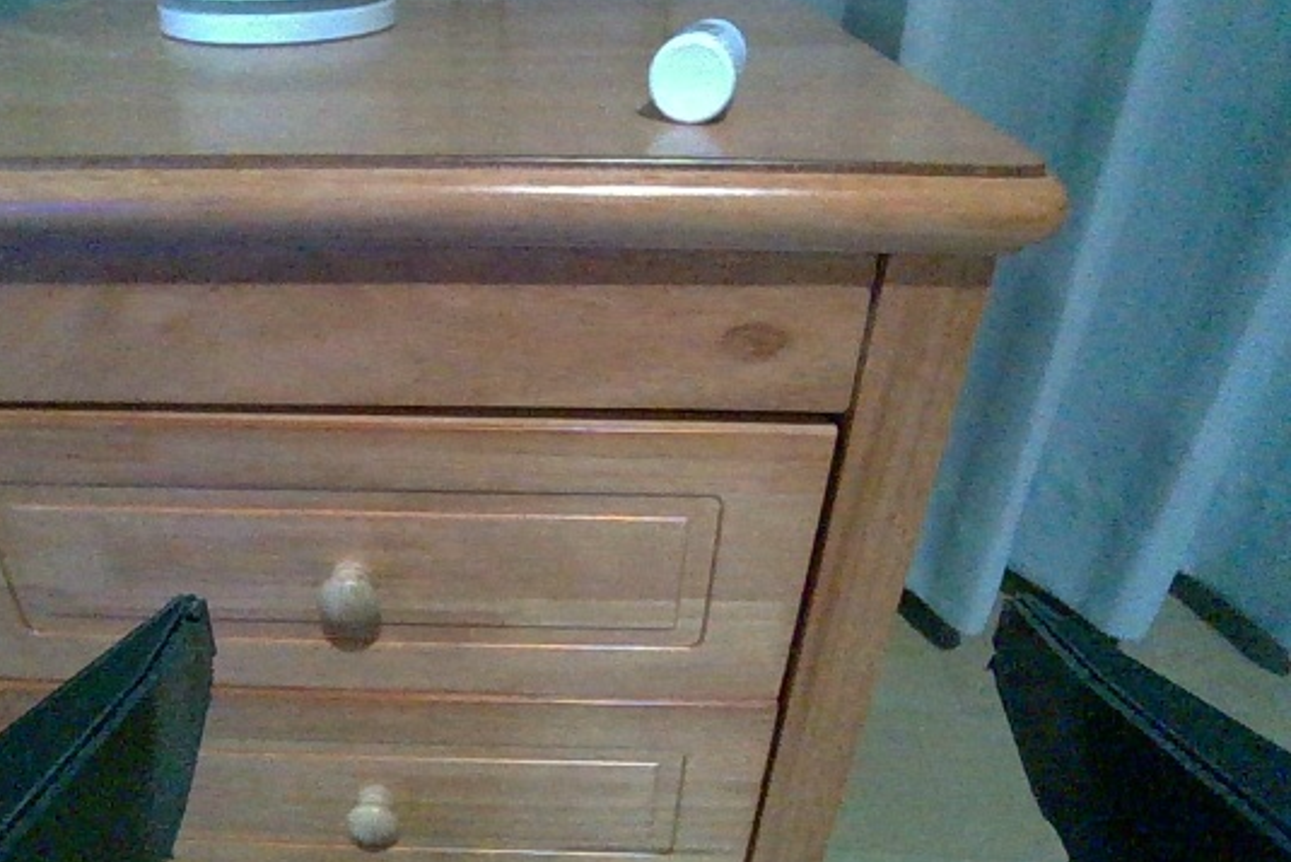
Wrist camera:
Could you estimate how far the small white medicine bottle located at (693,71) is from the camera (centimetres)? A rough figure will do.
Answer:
Around 33cm.
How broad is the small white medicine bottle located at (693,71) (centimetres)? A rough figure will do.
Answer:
Looks like 3cm.
